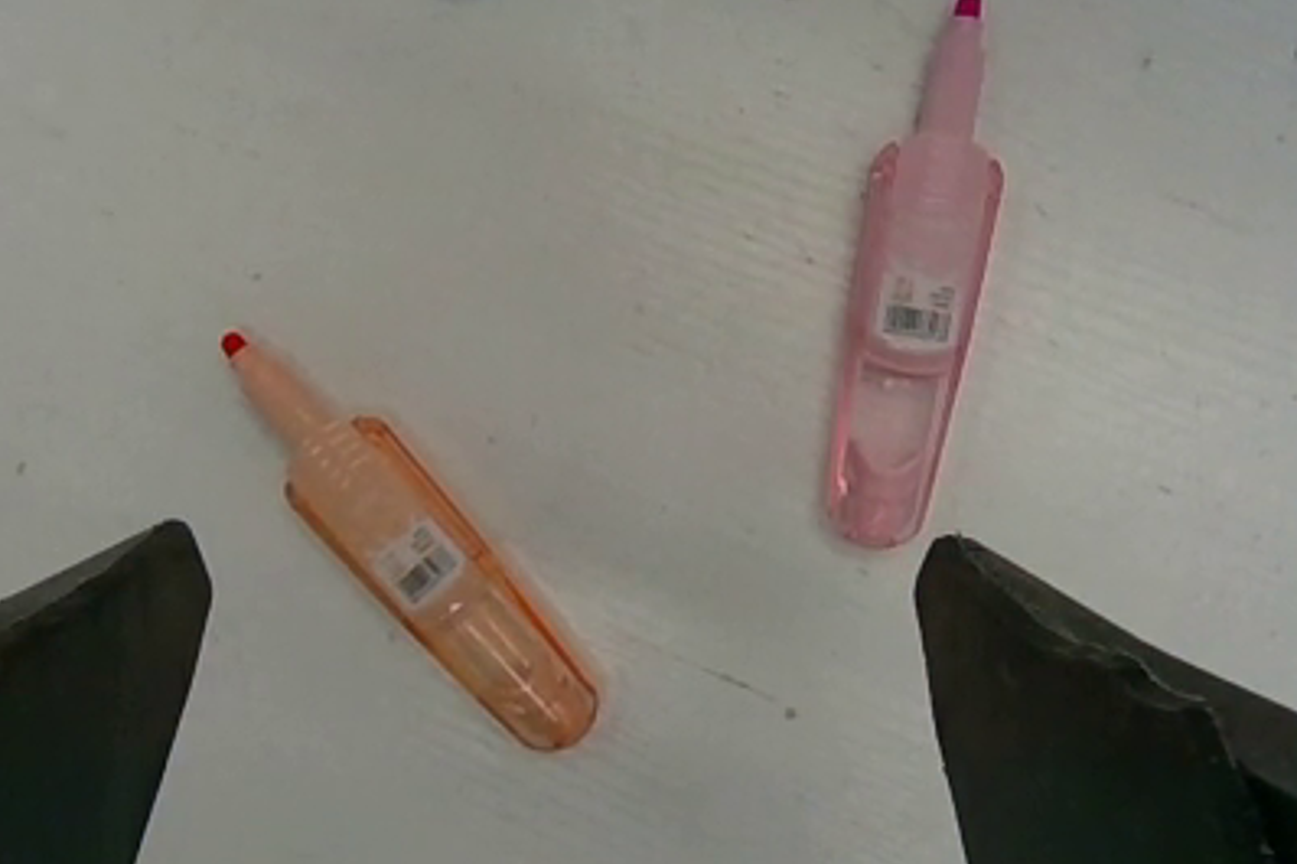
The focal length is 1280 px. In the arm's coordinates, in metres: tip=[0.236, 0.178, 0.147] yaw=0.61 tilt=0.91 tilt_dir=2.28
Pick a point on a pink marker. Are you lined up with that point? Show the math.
Pink marker: at (930, 203)
Going straight down, the gripper lands at: (651, 511)
Error right in the image: about 0.058 m
Error up in the image: about 0.064 m
Image right, in the arm's axes = (cos(yaw), sin(yaw)) = (cos(0.61), sin(0.61)) = (0.820, 0.573)
Image up, in the arm's axes = (-sin(yaw), cos(yaw)) = (-0.573, 0.820)
Move = error right * image right + error up * image up = 0.058 * (0.820, 0.573) + 0.064 * (-0.573, 0.820) = (0.011, 0.086) m
Goal = tip + move = (0.236, 0.178) + (0.011, 0.086) = (0.247, 0.264) m
Distance to move = sqrt(0.011^2 + 0.086^2) = 0.087 m
Lined up (within 0.02 m)? 0.087 >= 0.02, so no
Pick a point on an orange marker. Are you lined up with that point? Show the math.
Orange marker: at (360, 487)
Going straight down, the gripper lands at: (651, 511)
Error right in the image: about -0.061 m
Error up in the image: about 0.005 m
Image right, in the arm's axes = (cos(yaw), sin(yaw)) = (cos(0.61), sin(0.61)) = (0.820, 0.573)
Image up, in the arm's axes = (-sin(yaw), cos(yaw)) = (-0.573, 0.820)
Move = error right * image right + error up * image up = -0.061 * (0.820, 0.573) + 0.005 * (-0.573, 0.820) = (-0.053, -0.031) m
Goal = tip + move = (0.236, 0.178) + (-0.053, -0.031) = (0.183, 0.147) m
Distance to move = sqrt((-0.053)^2 + (-0.031)^2) = 0.061 m
Lined up (within 0.02 m)? 0.061 >= 0.02, so no
